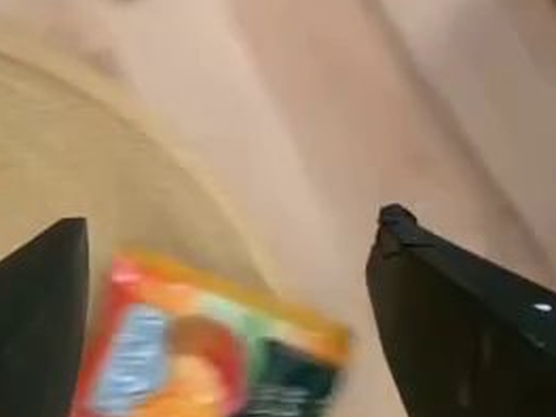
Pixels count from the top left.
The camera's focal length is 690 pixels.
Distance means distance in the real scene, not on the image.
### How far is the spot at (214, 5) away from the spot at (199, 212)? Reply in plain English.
I'd say 0.076 metres.

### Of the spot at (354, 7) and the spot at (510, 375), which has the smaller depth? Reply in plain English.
Closer: the spot at (510, 375)

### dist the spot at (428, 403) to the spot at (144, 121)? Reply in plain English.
Close to 0.159 metres.

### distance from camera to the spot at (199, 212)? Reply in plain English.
About 0.223 metres.

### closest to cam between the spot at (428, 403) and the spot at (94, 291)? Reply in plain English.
That would be the spot at (428, 403).

